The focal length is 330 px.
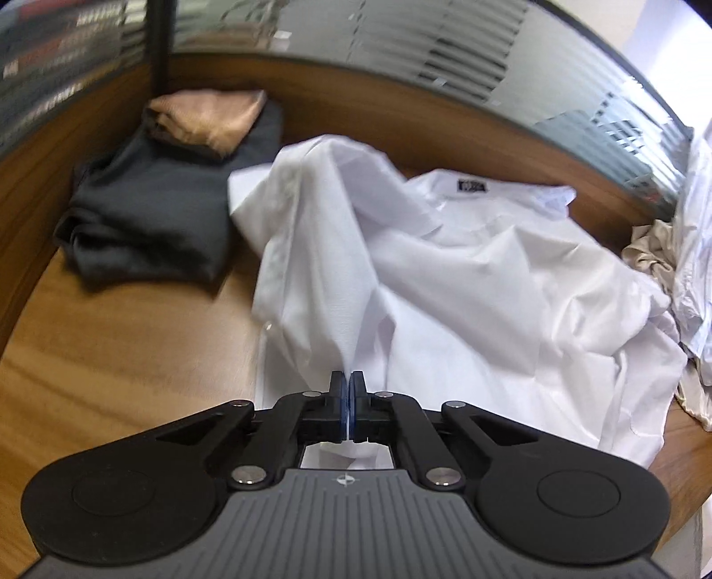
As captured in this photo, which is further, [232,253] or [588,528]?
[232,253]

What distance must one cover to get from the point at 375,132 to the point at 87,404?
48.0 centimetres

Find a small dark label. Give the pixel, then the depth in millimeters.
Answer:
(472, 185), 481 millimeters

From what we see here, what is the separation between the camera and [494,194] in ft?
1.589

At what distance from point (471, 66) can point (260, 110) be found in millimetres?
297

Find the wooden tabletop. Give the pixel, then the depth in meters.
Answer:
(111, 338), 0.218 meters

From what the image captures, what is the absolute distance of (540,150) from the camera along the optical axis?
0.465m

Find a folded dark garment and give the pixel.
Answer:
(151, 209)

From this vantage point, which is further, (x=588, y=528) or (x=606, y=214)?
(x=606, y=214)

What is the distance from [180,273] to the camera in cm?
25.5

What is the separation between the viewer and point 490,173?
503 mm

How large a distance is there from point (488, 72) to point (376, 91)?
6.59 inches

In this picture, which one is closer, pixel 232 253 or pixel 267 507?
pixel 267 507

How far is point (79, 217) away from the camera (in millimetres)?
216

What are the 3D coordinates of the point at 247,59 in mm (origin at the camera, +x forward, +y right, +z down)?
(355, -153, -319)

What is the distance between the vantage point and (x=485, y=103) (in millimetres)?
414

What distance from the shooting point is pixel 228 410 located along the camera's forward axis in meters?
0.083

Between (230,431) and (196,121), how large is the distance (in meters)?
0.347

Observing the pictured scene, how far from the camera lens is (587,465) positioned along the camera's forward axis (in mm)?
53

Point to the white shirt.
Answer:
(445, 276)

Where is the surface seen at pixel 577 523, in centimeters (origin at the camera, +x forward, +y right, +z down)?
(3.9, 3.9, 4.1)
